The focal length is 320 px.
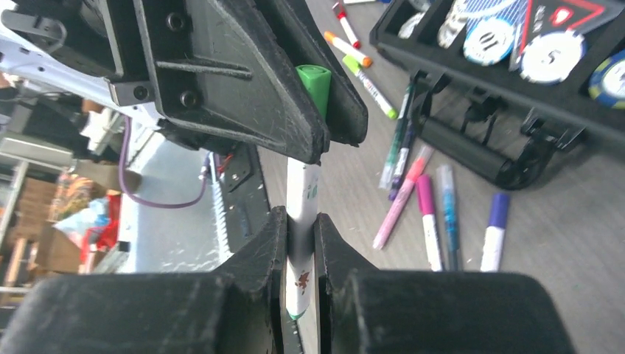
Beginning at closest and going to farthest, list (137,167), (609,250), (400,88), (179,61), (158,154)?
1. (179,61)
2. (609,250)
3. (400,88)
4. (158,154)
5. (137,167)

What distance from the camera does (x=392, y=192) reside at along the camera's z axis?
0.343 meters

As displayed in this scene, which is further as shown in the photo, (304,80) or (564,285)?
(564,285)

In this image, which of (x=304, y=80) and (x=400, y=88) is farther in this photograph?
(x=400, y=88)

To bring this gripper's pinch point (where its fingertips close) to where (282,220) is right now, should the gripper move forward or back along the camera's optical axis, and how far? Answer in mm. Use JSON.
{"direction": "back", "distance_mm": 22}

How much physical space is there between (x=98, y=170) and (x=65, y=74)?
0.505 meters

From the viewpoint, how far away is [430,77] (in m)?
0.314

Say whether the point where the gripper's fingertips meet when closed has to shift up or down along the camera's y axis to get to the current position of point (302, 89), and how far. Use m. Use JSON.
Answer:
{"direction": "up", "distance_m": 0.048}

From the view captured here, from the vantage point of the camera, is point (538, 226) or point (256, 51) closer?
point (256, 51)

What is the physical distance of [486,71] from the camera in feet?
0.862

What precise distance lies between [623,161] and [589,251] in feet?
0.228

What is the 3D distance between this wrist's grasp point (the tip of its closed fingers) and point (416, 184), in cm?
21.2

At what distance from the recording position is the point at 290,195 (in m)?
0.123

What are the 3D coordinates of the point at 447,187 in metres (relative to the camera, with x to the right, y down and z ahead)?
(0.132, 0.006, 0.302)

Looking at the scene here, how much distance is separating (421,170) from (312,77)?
250 mm

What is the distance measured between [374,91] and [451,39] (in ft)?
0.355

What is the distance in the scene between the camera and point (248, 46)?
0.103 metres

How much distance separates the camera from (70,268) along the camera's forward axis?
9.691 ft

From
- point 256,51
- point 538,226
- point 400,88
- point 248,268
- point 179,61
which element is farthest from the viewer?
point 400,88

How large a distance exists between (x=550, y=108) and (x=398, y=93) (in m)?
0.182

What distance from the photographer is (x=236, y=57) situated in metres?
0.108

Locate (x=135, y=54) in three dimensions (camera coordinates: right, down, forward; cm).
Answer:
(-7.3, -5.4, 13.4)

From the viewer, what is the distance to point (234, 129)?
120 millimetres

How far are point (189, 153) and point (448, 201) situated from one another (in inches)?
23.87

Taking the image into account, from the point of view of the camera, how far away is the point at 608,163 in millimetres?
233

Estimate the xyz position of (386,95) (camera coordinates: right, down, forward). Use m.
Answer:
(0.096, -0.106, 0.394)

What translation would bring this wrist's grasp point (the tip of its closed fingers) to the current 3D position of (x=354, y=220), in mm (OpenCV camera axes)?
(57, 28, 224)
